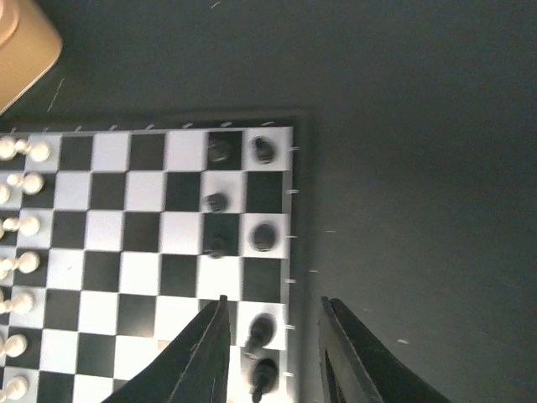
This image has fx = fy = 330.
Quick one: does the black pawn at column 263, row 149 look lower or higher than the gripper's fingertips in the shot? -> Higher.
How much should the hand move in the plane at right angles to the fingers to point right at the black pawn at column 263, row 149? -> Left 0.007 m, up 0.003 m.
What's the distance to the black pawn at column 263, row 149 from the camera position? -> 0.237 m.
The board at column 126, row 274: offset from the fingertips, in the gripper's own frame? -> Left 0.111 m, down 0.088 m, forward 0.128 m.
